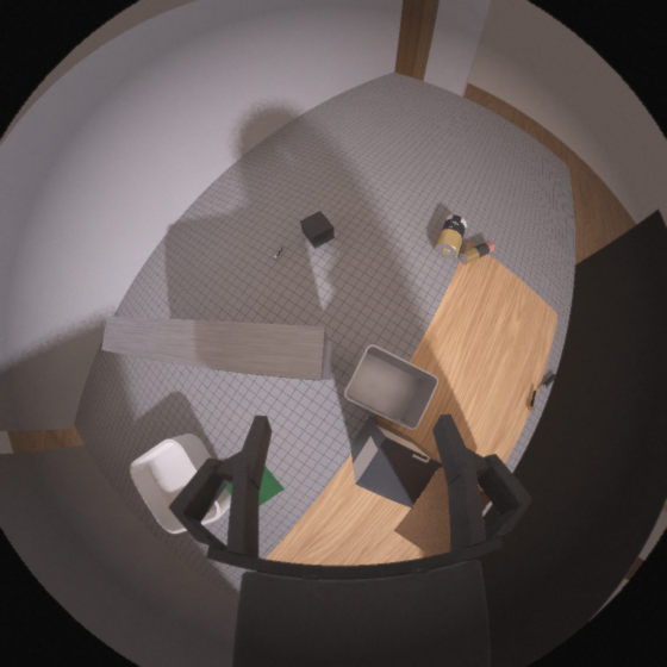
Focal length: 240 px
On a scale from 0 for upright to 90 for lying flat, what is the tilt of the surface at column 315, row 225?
90 deg
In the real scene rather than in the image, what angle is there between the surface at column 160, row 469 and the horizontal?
0 deg
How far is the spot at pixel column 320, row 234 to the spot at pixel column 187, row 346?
21.3 cm
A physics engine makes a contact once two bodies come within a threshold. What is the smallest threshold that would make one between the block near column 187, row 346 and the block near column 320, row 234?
13.9 cm
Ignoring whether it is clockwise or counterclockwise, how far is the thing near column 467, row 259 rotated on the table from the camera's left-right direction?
27 deg
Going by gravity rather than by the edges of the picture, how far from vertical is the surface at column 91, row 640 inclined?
0 deg
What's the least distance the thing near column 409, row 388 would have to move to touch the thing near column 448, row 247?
16.8 cm
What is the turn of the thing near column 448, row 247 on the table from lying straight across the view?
62 deg
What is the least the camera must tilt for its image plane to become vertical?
79 deg
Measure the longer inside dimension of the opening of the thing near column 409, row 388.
7.7 cm
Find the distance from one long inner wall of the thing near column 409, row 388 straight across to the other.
5.4 cm
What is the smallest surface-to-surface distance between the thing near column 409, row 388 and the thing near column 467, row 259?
17.3 cm
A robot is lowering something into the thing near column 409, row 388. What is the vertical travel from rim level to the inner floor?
5.6 cm
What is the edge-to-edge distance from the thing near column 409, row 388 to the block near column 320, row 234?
15.4 cm
